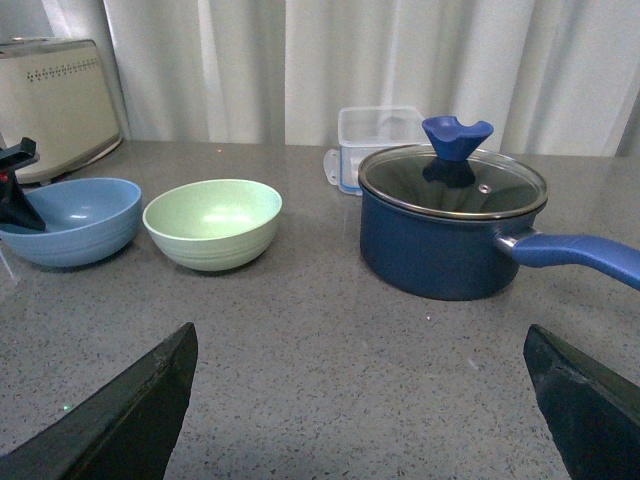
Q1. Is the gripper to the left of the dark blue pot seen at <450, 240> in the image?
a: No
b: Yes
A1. b

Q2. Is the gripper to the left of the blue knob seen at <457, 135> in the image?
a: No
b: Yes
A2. b

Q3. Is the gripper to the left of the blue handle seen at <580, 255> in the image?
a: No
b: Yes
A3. b

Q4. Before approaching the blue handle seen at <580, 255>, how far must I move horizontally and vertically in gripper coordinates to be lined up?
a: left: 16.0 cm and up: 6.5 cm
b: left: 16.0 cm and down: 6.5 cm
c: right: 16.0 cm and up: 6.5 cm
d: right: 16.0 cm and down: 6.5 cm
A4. d

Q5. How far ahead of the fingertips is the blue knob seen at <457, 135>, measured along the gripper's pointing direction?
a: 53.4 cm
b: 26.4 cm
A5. b

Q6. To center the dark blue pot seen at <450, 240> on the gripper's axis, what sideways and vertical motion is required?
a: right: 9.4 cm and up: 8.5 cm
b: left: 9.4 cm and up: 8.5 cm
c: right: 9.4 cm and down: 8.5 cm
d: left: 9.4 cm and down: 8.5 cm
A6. c

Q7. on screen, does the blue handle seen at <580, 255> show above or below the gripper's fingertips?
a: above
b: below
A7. a

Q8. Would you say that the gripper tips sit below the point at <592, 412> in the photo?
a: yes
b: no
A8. b

